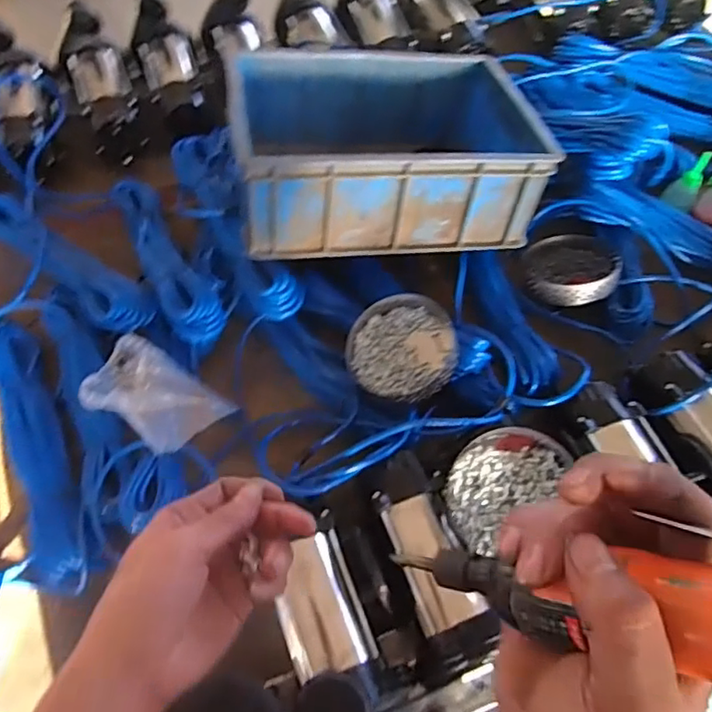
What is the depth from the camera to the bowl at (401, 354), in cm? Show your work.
Edge pixels: (344, 349), (458, 349)
Actual span across the line of sight: about 14.5 cm
Span in pixels = 458 - 344 = 114 px
Focal length: about 580 px
Depth = focal length * actual span / span in pixels = 580 * 14.5 / 114 = 73.8 cm
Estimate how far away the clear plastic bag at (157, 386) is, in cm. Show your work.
Edge pixels: (117, 341), (220, 420)
Actual span across the line of sight: about 16.3 cm
Span in pixels = sqrt((220 - 117)^2 + (420 - 341)^2) = 130 px
Depth = focal length * actual span / span in pixels = 580 * 16.3 / 130 = 72.7 cm
